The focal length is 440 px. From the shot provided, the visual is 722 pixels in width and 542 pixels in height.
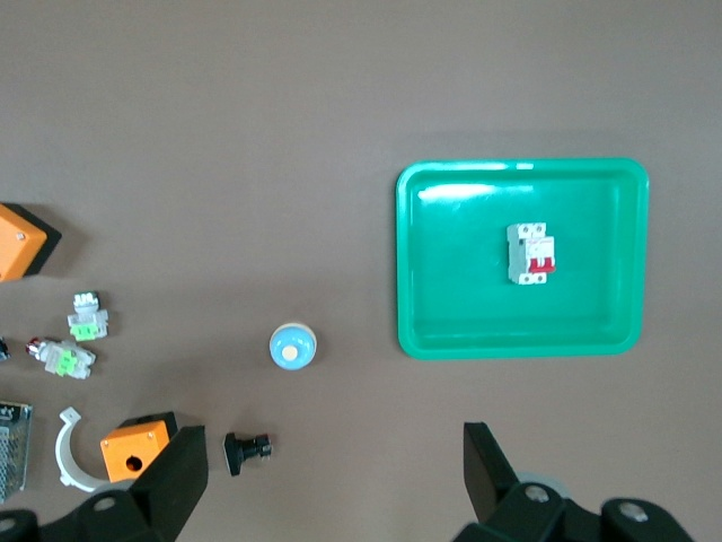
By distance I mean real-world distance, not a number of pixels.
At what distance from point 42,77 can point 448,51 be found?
531 mm

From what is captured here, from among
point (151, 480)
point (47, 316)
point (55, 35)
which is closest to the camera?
point (151, 480)

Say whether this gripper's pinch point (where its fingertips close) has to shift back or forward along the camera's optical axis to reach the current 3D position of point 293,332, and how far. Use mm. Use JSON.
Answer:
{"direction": "forward", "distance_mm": 423}

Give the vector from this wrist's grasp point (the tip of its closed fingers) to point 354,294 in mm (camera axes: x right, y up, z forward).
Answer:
(-1, 30, 443)

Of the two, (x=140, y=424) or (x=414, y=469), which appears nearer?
(x=140, y=424)

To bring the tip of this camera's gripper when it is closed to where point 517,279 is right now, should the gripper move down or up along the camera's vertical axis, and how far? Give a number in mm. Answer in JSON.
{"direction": "up", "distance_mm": 51}

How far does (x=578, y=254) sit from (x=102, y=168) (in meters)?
0.659

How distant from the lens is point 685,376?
63.0 centimetres

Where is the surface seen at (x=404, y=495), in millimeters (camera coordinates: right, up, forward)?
(61, -331, 647)

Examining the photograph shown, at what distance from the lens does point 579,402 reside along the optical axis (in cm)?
63.2

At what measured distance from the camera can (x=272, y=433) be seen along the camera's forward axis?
2.070 ft

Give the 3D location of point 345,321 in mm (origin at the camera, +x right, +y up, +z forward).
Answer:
(-25, -68, 612)

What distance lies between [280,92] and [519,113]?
0.319 m

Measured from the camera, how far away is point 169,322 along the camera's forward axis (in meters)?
0.608

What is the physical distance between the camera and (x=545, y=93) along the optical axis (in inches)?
22.71

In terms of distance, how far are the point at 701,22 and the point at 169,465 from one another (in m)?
0.770

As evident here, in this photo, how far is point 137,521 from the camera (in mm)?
96

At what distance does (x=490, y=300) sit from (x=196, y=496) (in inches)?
20.75

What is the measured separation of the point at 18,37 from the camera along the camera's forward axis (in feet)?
1.829

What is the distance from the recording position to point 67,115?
0.570 m

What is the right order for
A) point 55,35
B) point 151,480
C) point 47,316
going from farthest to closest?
point 47,316 > point 55,35 > point 151,480

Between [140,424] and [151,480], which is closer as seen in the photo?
[151,480]

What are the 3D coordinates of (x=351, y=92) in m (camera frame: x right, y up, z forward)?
(-0.016, 0.238, 0.573)

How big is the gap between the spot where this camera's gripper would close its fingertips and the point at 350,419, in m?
0.491

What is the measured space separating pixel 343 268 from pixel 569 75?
396mm

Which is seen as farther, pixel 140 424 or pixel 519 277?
pixel 140 424

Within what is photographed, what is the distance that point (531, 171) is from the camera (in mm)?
573
